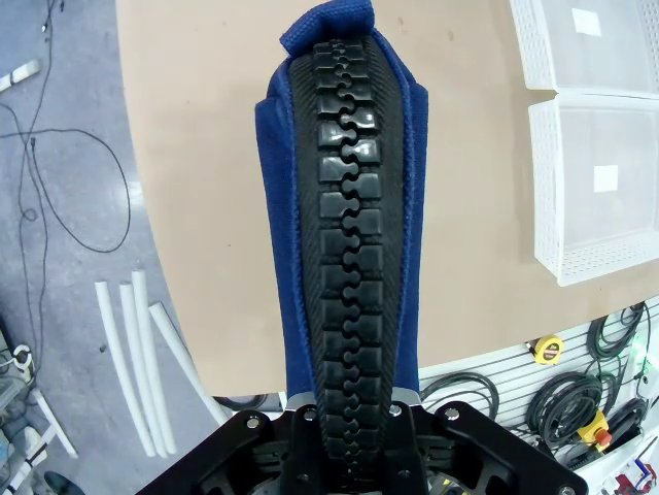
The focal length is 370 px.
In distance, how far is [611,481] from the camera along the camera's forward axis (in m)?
0.758

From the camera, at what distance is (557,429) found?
699mm

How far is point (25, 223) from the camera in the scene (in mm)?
1240

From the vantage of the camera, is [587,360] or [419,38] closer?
[419,38]

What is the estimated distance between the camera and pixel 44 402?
1.500m

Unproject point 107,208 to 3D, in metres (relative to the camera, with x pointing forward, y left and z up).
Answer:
(1.248, 0.844, 0.166)

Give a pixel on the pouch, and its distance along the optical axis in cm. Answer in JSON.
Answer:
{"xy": [356, 258], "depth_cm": 7.6}

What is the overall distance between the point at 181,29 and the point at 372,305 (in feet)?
1.322

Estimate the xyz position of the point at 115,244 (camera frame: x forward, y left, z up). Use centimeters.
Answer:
(128.9, 82.6, 2.9)

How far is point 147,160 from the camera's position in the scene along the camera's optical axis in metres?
0.380

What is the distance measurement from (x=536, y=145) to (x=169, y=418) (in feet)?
5.901

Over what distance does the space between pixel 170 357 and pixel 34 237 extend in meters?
0.811

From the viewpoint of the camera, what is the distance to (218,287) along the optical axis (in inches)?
16.88

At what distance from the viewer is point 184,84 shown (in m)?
0.357

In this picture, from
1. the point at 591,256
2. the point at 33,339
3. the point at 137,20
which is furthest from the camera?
the point at 33,339

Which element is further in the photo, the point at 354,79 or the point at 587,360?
the point at 587,360

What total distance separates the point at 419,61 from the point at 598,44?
27.5 cm

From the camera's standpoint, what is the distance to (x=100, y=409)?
60.56 inches
